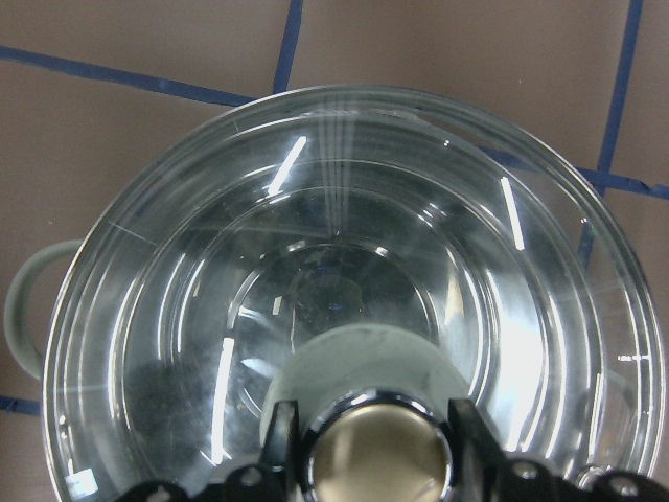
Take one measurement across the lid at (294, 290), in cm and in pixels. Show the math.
Physical size: about 23.0 cm
Edges: (58, 299), (642, 277)
Apparent size = sqrt((642 - 58)^2 + (299 - 277)^2) = 584 px
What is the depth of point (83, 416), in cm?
19.7
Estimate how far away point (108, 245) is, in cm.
19.7
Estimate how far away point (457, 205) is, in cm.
24.3
